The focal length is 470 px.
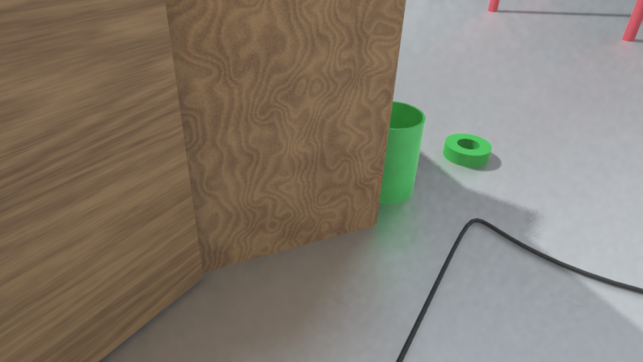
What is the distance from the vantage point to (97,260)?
1.103 ft

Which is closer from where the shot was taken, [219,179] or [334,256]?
[219,179]

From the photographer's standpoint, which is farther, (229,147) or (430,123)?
(430,123)

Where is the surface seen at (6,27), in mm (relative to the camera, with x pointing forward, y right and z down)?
(237, -160, -78)

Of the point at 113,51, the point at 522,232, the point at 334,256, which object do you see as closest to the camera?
the point at 113,51

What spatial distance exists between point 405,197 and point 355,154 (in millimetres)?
138

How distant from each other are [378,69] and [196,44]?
0.164 m

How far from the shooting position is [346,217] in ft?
1.658

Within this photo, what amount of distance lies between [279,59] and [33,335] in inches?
10.40

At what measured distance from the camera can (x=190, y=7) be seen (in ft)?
1.078

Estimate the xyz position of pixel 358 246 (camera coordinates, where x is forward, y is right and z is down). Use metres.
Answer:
(0.502, 0.040, 0.070)

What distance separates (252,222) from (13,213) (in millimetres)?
214

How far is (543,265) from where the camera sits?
0.488 m

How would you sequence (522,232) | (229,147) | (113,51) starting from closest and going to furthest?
(113,51)
(229,147)
(522,232)

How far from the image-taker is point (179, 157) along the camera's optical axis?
1.213 feet

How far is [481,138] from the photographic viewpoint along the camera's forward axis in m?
0.680

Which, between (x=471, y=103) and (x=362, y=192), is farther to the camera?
(x=471, y=103)

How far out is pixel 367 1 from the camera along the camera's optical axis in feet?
1.260

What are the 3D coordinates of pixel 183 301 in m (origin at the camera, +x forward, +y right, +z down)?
(0.429, -0.127, 0.110)

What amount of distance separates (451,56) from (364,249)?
2.297 feet

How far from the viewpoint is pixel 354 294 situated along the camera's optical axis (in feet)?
1.455

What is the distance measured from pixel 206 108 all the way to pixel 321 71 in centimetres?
10.3

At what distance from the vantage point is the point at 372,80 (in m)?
0.427
